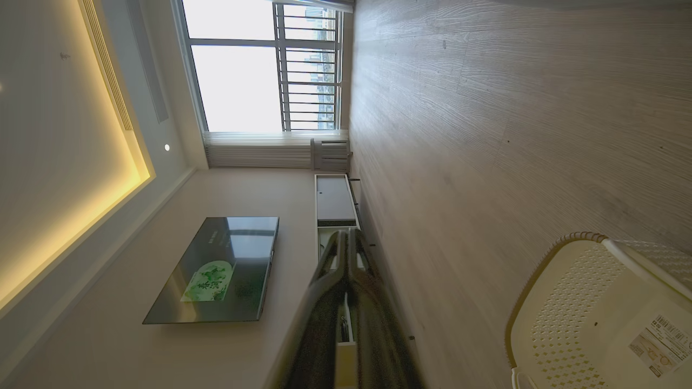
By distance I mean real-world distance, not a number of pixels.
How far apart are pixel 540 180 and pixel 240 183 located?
351.7 centimetres

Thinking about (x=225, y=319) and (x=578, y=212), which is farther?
(x=225, y=319)

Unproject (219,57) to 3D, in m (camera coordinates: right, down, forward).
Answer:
(-1.761, -1.914, 3.714)

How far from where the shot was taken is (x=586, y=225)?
0.466 meters

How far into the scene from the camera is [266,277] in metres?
2.068

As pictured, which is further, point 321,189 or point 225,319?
point 321,189

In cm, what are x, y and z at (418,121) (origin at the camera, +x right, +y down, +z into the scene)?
(34.2, -33.6, 125.2)

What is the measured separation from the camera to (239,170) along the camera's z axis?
3943 mm

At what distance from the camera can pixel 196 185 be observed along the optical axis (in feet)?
11.682

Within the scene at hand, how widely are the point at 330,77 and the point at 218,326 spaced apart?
3219 millimetres

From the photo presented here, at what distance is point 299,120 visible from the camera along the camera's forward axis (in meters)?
4.003

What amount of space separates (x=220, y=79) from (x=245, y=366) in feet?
12.193

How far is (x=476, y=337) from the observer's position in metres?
0.841

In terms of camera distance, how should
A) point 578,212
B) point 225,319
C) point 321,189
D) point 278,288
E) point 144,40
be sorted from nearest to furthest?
point 578,212 < point 225,319 < point 278,288 < point 321,189 < point 144,40

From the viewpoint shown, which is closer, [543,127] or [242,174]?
[543,127]

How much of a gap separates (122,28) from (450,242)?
4029 millimetres

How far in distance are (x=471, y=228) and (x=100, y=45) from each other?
12.262 feet

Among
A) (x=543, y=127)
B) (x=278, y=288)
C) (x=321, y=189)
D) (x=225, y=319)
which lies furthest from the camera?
(x=321, y=189)

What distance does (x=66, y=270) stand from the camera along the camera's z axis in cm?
205.4

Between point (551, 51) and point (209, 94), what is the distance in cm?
435.0

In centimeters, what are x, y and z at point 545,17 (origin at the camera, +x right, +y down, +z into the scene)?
(41.2, -36.2, 52.8)

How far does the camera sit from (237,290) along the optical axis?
196.3 centimetres

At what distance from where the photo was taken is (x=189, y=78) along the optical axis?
3595 mm
